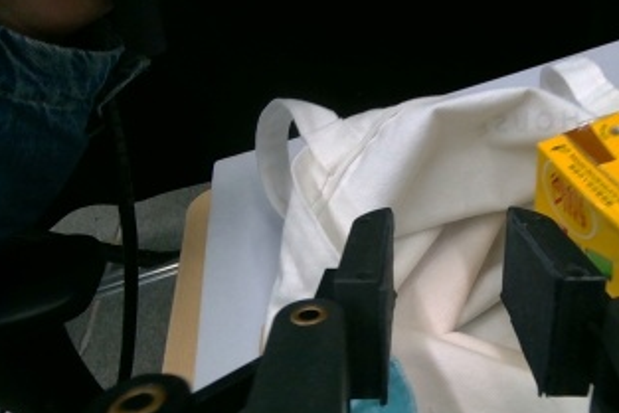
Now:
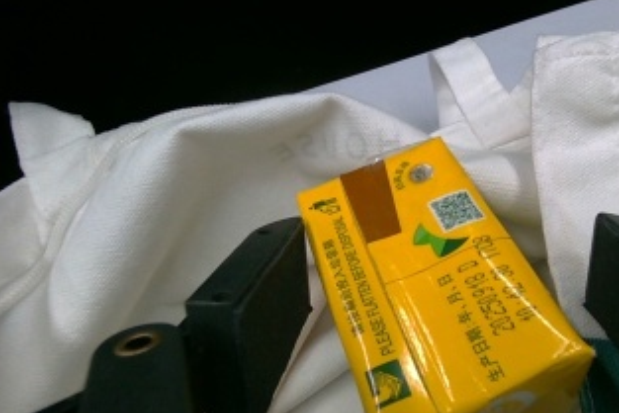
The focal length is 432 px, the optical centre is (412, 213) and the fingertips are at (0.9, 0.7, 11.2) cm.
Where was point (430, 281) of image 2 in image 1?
out of view
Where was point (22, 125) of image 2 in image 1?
[296, 112]
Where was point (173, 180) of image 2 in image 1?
[425, 142]
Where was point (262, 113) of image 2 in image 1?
[485, 99]
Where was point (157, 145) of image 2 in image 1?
[418, 119]
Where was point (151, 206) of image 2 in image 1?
[412, 159]
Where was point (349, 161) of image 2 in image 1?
[537, 132]
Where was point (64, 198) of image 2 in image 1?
[340, 157]
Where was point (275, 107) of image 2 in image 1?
[494, 95]
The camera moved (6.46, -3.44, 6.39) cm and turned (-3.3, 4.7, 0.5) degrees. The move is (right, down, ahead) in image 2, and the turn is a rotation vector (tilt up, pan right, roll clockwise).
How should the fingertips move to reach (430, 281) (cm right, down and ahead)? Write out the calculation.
In image 1: out of view, so can't triangulate
Depth ~ 8.8 cm
Right of the camera = (x - centre x) * depth / focal length = (430 - 412) * 8.8 / 432 = 0.4 cm
Down from the camera = (y - centre y) * depth / focal length = (281 - 213) * 8.8 / 432 = 1.4 cm
From the fingertips = (right, down, depth) - fingertips = (0.4, 1.4, 8.8) - (0.9, 0.7, 11.2) = (-0.5, 0.7, -2.4) cm
Between the fingers? yes
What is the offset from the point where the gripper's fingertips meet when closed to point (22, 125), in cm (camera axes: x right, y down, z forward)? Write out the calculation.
In image 1: (296, 112)
Lens distortion: small
With the camera's turn undone = (296, 112) rotated by (3.3, -4.7, -0.5) degrees = (254, 84)
Parallax in x = 254 - 22 = 232 px
Pixels from centre = 254 - 412 = -158 px
Depth = (focal length * move right - pixels from centre * move ahead) / parallax = (432 * 6.46 - (-158) * 6.39) / 232 = (2790.72 - (-1009.62)) / 232 = 3800.34 / 232 = 16.4 cm
Right of the camera ~ -15.0 cm
Down from the camera ~ -3.4 cm
From the fingertips = (right, down, depth) - fingertips = (-15.0, -3.4, 16.4) - (0.9, 0.7, 11.2) = (-15.9, -4.1, 5.2) cm
Between the fingers? no
